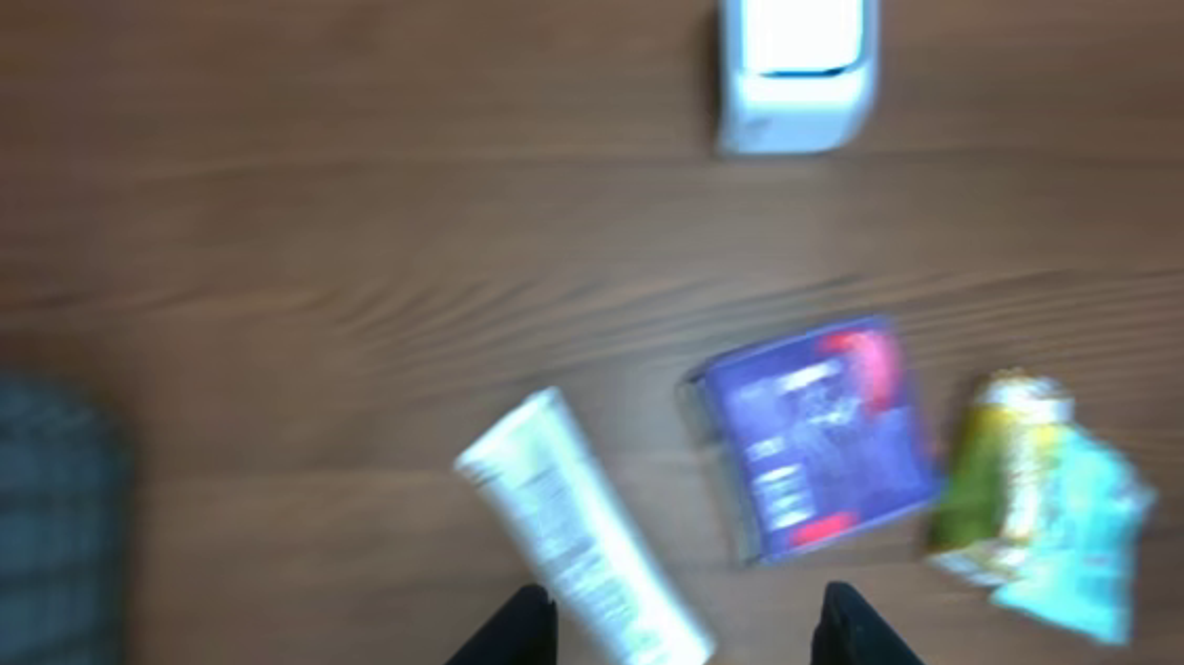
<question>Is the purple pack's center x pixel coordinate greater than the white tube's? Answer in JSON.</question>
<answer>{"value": "yes"}</answer>
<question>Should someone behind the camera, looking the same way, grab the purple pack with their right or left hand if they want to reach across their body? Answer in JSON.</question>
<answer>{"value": "left"}</answer>
